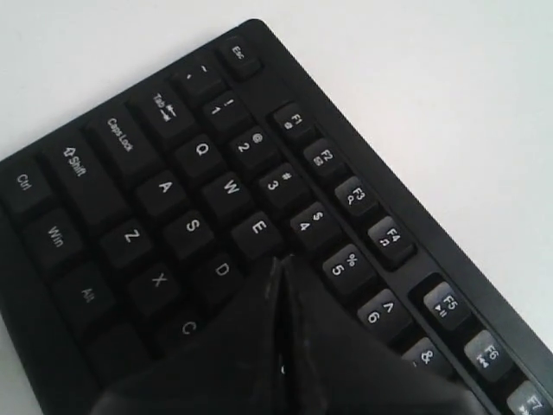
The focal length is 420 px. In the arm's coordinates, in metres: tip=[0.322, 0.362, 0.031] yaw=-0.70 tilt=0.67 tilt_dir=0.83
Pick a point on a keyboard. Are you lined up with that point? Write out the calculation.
Keyboard: at (141, 212)
Spot straight below the gripper: (276, 313)
Offset right in the picture ≈ -0.048 m
Offset up in the picture ≈ 0.034 m
Picture right, in the arm's axes = (cos(yaw), sin(yaw)) = (cos(-0.70), sin(-0.70)) = (0.765, -0.644)
Picture up, in the arm's axes = (-sin(yaw), cos(yaw)) = (0.644, 0.765)
Move = offset right * picture right + offset up * picture up = -0.048 * (0.765, -0.644) + 0.034 * (0.644, 0.765) = (-0.015, 0.057) m
New position = tip + move = (0.322, 0.362) + (-0.015, 0.057) = (0.307, 0.419) m
Length of the move = sqrt((-0.015)^2 + 0.057^2) = 0.059 m
Lined up (within 0.02 m)? 0.059 >= 0.02, so no
